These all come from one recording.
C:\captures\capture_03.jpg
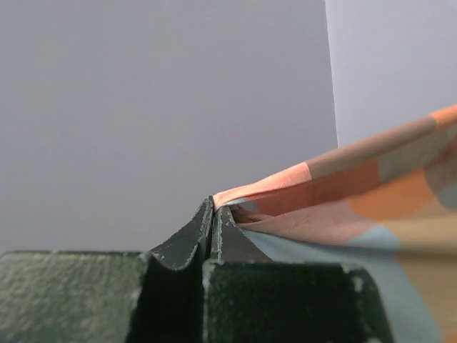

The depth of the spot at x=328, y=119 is 91.4 cm.
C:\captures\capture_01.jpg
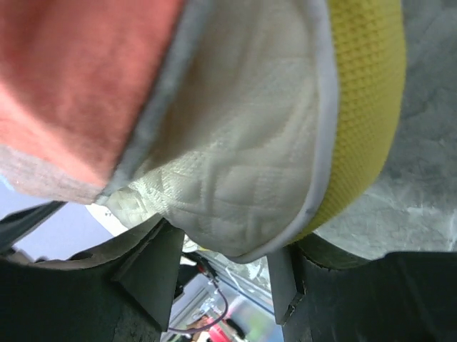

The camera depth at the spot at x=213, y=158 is 7.9 cm.
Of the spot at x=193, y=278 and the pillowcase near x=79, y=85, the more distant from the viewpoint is the spot at x=193, y=278.
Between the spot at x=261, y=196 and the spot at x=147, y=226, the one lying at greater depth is the spot at x=147, y=226.
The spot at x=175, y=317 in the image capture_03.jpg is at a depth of 5.6 cm.
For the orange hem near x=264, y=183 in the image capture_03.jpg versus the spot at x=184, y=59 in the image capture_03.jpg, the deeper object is the spot at x=184, y=59 in the image capture_03.jpg.
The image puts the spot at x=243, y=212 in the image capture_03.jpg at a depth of 15.1 cm.
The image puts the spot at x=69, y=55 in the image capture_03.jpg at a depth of 53.2 cm.
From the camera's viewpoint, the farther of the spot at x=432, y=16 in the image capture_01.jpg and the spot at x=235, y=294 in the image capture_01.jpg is the spot at x=235, y=294 in the image capture_01.jpg.
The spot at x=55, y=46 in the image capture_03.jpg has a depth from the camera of 51.8 cm.
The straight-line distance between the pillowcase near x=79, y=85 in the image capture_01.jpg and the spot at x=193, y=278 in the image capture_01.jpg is 68.2 cm.
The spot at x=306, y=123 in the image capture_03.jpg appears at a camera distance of 86.0 cm.
